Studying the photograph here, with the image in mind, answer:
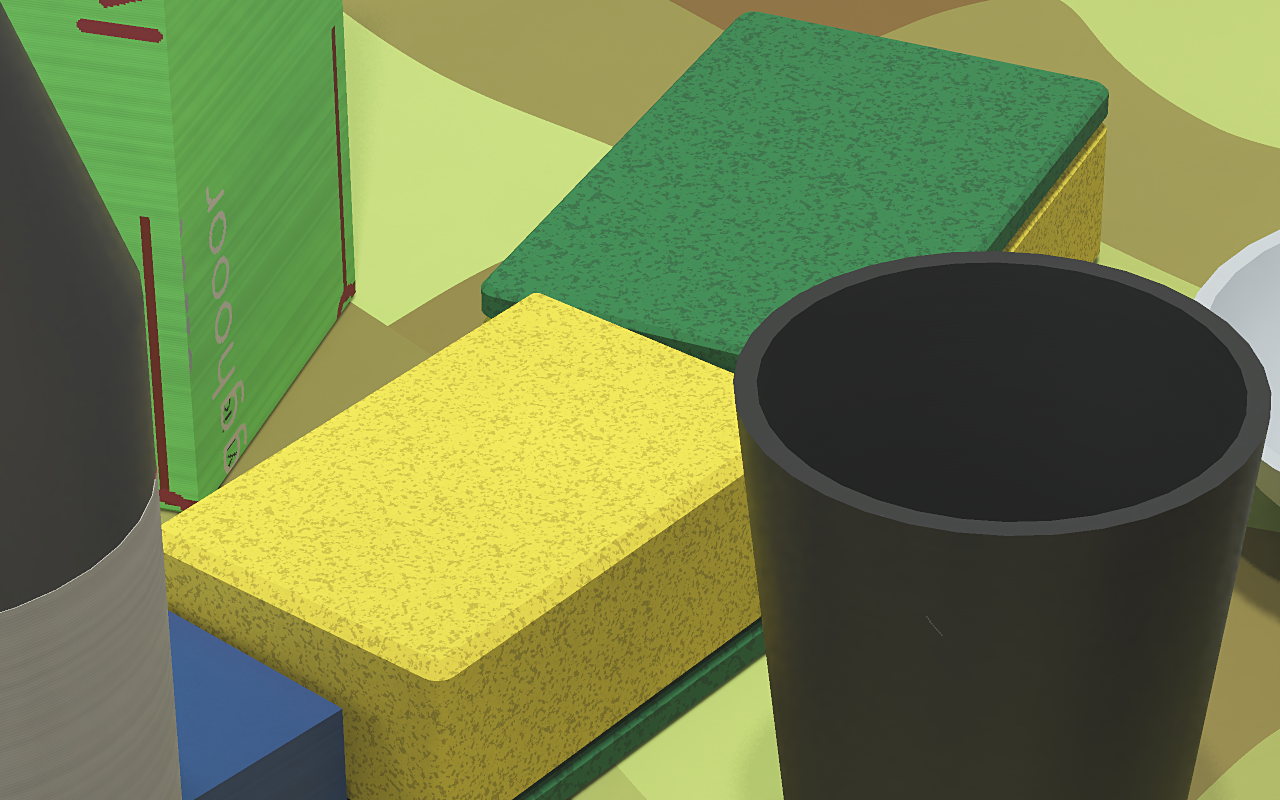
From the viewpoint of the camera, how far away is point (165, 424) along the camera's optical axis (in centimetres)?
69.6

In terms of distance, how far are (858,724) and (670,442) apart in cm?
10.0

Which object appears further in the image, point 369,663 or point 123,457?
point 369,663

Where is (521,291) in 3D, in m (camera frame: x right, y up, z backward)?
(-0.019, 0.017, -0.696)

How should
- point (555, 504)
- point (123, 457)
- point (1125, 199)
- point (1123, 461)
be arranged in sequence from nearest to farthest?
point (123, 457) < point (1123, 461) < point (555, 504) < point (1125, 199)

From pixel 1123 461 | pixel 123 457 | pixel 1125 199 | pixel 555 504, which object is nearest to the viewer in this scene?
pixel 123 457

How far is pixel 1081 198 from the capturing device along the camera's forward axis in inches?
29.54

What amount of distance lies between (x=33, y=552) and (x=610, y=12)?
0.386 metres

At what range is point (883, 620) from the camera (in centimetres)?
54.7

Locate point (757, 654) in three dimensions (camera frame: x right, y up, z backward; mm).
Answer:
(18, -38, -669)

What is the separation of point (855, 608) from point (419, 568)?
0.095m

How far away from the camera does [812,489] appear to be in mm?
542

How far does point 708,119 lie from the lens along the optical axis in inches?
29.24

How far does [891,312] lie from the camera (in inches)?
23.13

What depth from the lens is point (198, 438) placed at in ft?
2.287

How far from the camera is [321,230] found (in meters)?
0.738

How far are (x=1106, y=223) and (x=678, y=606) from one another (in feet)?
0.546

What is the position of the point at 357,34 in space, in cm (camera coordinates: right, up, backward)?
(-5.3, 6.9, -84.3)

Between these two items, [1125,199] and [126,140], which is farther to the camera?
[1125,199]

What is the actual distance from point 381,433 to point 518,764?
0.058 metres

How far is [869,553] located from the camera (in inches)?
21.30

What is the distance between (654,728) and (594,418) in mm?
46
